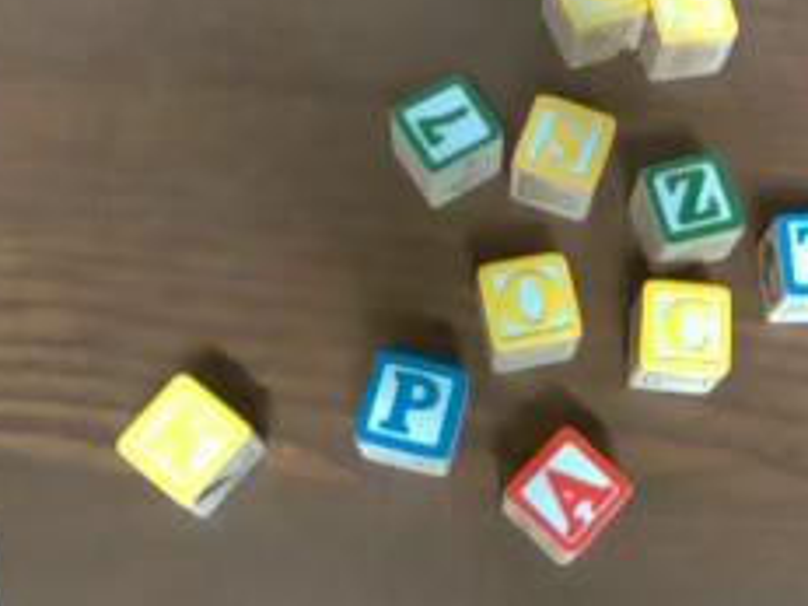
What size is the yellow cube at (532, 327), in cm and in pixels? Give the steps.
Real size: about 3.5 cm
Endpoints: (520, 261), (540, 364)
Size in pixels = sqrt((540 - 520)^2 + (364 - 261)^2) = 105 px
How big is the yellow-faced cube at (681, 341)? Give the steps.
Real size: about 3.6 cm
Endpoints: (679, 389), (685, 281)
Size in pixels = sqrt((685 - 679)^2 + (389 - 281)^2) = 108 px
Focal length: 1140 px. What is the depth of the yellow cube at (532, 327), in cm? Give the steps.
Depth = focal length * real size / size in pixels = 1140 * 3.5 / 105 = 38.0 cm
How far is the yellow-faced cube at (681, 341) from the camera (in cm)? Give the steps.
Depth = focal length * real size / size in pixels = 1140 * 3.6 / 108 = 38.0 cm
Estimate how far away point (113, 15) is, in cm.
44.0
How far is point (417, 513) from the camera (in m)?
0.37
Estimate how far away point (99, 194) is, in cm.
41.1
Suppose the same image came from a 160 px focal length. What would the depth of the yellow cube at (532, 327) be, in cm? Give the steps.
Depth = focal length * real size / size in pixels = 160 * 3.5 / 105 = 5.3 cm
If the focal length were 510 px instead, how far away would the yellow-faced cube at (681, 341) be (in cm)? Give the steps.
Depth = focal length * real size / size in pixels = 510 * 3.6 / 108 = 17.0 cm
